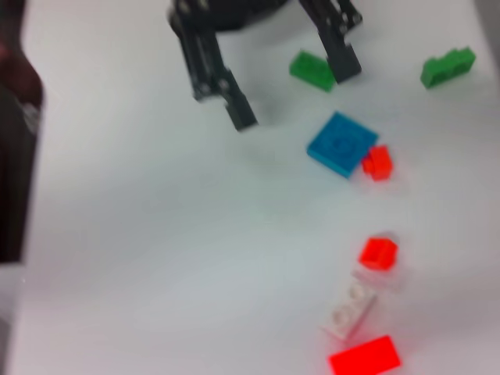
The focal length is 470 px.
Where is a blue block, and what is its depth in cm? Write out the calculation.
Position in the image: (341, 144)
Endpoints: (325, 165), (357, 123)
Apparent span = sqrt((357 - 325)^2 + (165 - 123)^2) = 53 px
Actual span ≈ 3.3 cm
Distance from the camera = focal length * actual span / apparent span = 470 * 3.3 / 53 = 29.3 cm
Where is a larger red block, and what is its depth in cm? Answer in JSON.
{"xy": [365, 357], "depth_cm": 23.2}
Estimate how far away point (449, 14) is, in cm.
33.0
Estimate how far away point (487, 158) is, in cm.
28.5
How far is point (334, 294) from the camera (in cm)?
25.9
